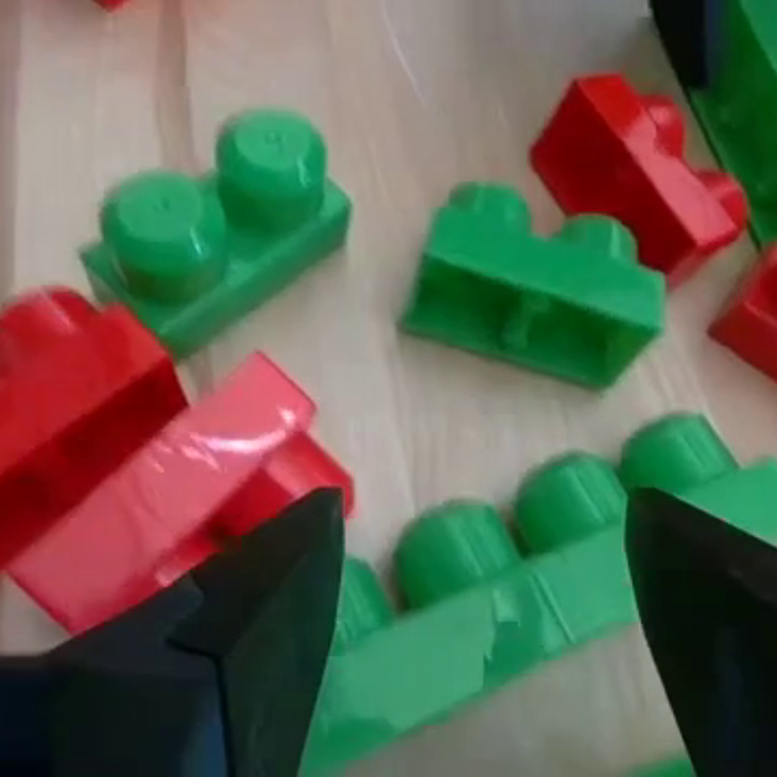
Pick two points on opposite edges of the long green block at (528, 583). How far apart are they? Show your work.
Real span ≈ 3.5 cm
Endpoints: (489, 505), (563, 653)
Apparent span = sqrt((563 - 489)^2 + (653 - 505)^2) = 165 px
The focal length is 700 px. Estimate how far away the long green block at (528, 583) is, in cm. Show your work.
Distance = focal length * real span / apparent span = 700 * 3.5 / 165 = 14.8 cm
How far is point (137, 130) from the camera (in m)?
0.204
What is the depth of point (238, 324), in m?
0.187
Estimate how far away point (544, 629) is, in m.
0.142
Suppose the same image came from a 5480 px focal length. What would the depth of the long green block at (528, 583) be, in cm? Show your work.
Distance = focal length * real span / apparent span = 5480 * 3.5 / 165 = 116.2 cm
